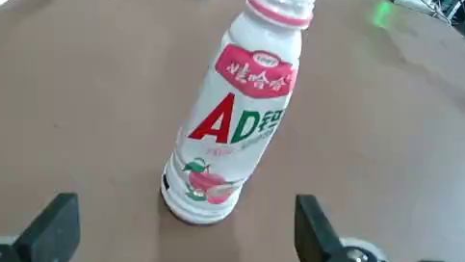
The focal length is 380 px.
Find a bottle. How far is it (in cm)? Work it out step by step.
Location: (225, 135)
Endpoints: (203, 83), (281, 119)
Span in the image = √((281 − 203)² + (119 − 83)²) = 86 px
True span ≈ 5.8 cm
Depth = focal length × true span ÷ span in the image = 380 × 5.8 ÷ 86 = 25.6 cm
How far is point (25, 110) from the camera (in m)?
0.343
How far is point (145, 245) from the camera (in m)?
0.272
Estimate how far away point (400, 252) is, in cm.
34.0
